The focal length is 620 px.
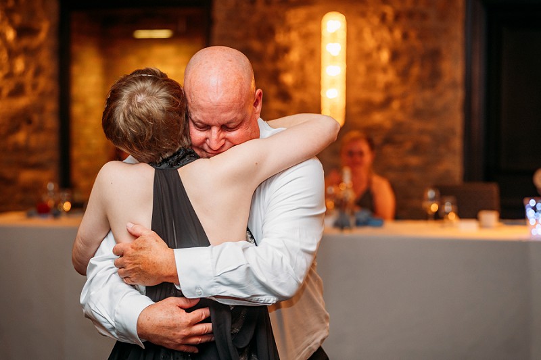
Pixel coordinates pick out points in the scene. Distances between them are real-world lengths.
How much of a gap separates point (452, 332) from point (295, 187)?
2.10 meters

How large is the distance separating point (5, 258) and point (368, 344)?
2.18 metres

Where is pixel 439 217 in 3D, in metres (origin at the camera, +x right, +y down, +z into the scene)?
(1.13, 0.25, 4.16)

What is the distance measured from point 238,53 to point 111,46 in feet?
18.3

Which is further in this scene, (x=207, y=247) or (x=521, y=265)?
(x=521, y=265)

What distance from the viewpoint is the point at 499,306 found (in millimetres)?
3254

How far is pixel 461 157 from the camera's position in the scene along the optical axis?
5.85 m

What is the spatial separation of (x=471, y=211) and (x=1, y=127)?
4299 mm

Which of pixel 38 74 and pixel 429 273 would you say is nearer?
pixel 429 273

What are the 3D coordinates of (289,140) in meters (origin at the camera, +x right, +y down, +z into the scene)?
(0.05, -0.10, 1.59)

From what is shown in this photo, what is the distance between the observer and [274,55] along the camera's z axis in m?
6.01

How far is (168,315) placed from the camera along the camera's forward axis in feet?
4.87

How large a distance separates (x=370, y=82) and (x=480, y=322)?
3.11 meters

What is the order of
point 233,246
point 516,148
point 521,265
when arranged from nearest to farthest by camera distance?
1. point 233,246
2. point 521,265
3. point 516,148

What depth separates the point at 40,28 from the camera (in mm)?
6320

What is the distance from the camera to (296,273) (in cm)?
149

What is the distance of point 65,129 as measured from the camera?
21.1ft

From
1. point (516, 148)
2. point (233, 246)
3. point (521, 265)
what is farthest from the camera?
point (516, 148)

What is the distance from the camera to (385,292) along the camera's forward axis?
338 centimetres

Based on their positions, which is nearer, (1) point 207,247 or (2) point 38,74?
(1) point 207,247

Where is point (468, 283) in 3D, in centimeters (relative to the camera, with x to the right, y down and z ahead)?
(104, 54, 329)

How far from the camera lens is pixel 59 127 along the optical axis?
6445 mm

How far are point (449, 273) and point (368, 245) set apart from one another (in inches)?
17.6
